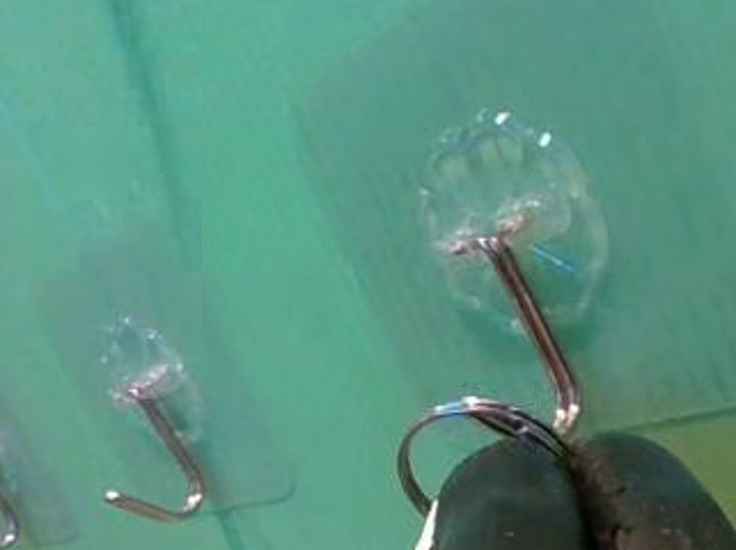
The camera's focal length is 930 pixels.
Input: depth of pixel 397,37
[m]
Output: 0.14 meters
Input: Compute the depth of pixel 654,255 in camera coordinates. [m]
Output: 0.12 meters
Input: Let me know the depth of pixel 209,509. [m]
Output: 0.22 meters
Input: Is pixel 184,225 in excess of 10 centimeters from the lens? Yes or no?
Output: yes
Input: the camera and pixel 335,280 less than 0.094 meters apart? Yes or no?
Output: no
